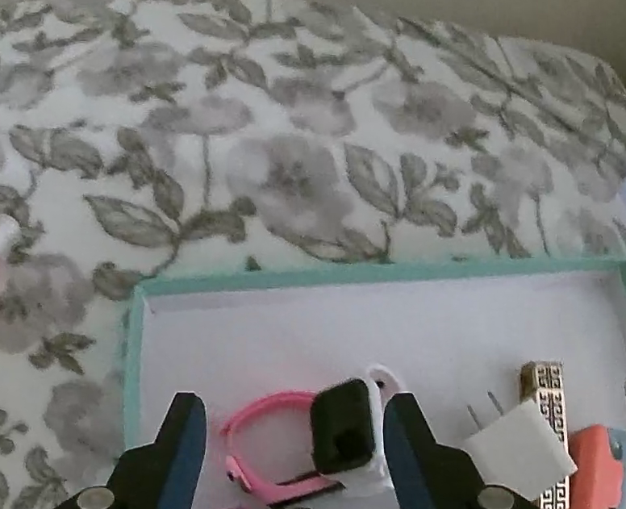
Q1. Camera-to-spot at [82, 178] range?
A1. 0.272 m.

Q2. Quick check: how far is the spot at [319, 279] from the spot at [66, 292]?
A2. 0.132 m.

Q3. From the camera's point of view, which is nearer: the spot at [144, 334] or the spot at [145, 214]?
A3. The spot at [144, 334].

Q4. Not the pixel distance, the real one: how far is the spot at [145, 214] from the spot at [544, 394]?
A4. 0.235 m.

